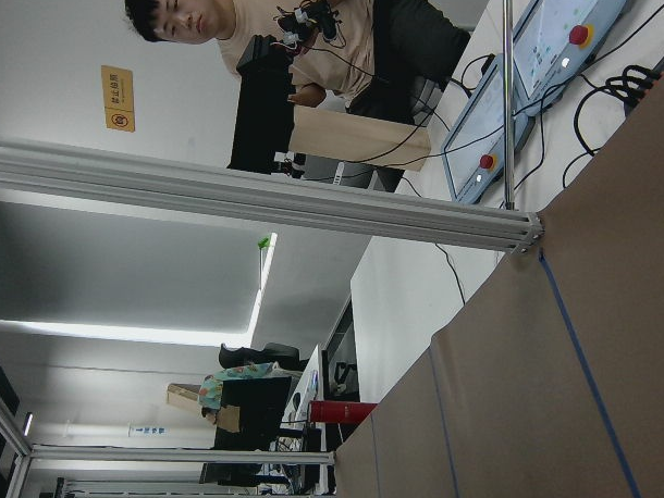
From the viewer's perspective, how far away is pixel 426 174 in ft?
4.684

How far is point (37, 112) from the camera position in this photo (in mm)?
2753

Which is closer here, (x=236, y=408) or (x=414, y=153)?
(x=414, y=153)

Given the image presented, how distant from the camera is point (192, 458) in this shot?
1.528 m

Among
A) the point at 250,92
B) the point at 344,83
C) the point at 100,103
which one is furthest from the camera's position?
the point at 100,103

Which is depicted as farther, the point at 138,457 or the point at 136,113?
the point at 136,113

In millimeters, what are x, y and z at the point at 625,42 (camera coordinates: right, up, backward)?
(427, 301, -723)

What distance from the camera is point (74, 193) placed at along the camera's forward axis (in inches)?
23.81

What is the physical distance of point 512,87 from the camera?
95.1 cm

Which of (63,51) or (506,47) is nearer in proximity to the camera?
(506,47)

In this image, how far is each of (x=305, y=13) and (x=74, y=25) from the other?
5.701 feet

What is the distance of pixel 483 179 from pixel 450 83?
1.376 feet

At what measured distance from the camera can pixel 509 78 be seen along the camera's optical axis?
0.948 metres

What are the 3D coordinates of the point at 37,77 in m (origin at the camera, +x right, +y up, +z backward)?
(-1.518, 0.885, -2.596)

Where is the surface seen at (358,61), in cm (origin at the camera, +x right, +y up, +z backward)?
(8.6, 60.8, -162.2)

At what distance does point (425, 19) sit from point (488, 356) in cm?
102.2

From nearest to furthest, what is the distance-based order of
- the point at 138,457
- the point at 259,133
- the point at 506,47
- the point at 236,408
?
the point at 506,47
the point at 259,133
the point at 138,457
the point at 236,408

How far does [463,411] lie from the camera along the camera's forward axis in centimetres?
89.1

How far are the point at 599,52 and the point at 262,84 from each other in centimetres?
74.4

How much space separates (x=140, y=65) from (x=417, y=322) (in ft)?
6.707

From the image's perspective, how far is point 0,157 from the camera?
56.4cm

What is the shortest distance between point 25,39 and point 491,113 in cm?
240.2

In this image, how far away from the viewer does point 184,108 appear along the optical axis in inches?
109.49
